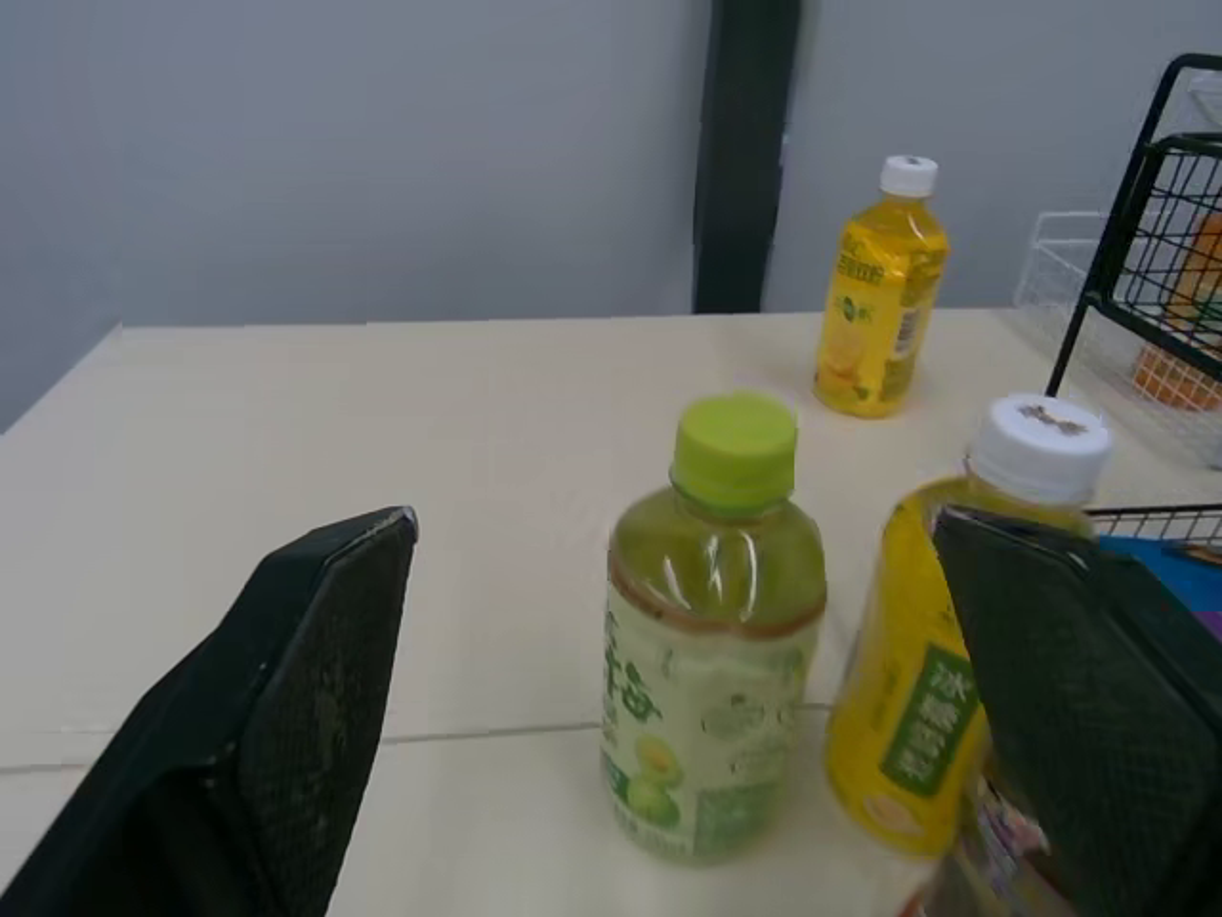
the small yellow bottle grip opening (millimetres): 63
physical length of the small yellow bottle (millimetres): 159
